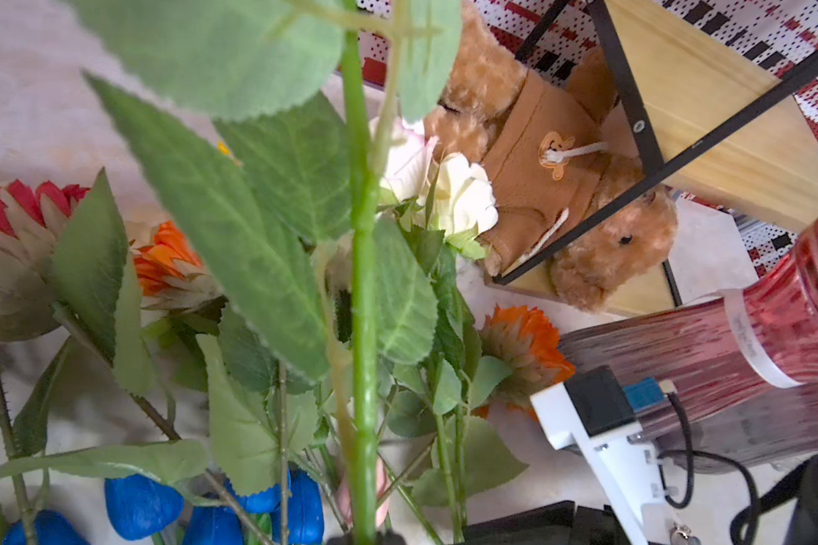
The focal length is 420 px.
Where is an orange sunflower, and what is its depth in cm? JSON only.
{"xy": [177, 282], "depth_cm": 22.2}
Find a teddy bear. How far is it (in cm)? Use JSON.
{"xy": [522, 125], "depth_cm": 36.1}
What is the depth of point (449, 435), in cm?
29.2
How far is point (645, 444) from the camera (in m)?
0.24
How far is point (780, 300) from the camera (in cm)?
22.8
